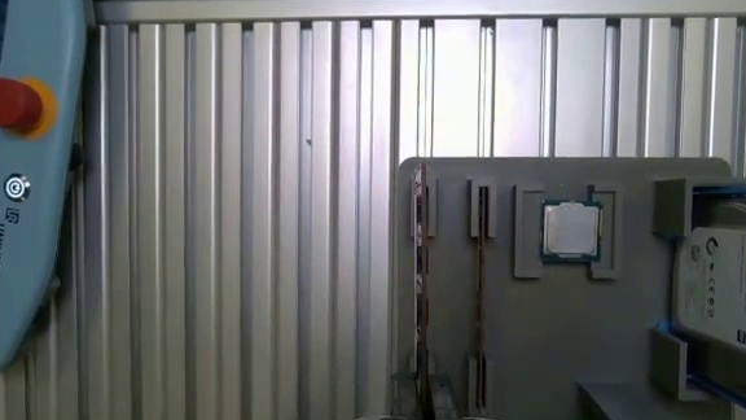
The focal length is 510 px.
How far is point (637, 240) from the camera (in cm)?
31.8
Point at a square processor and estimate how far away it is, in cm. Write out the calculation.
Pixel: (571, 224)
Edges: (571, 201), (571, 261)
Span in pixels = 261 - 201 = 60 px
True span ≈ 3.6 cm
Depth = focal length * true span / span in pixels = 510 * 3.6 / 60 = 30.6 cm
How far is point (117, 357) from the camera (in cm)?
35.4
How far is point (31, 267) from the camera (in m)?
0.316
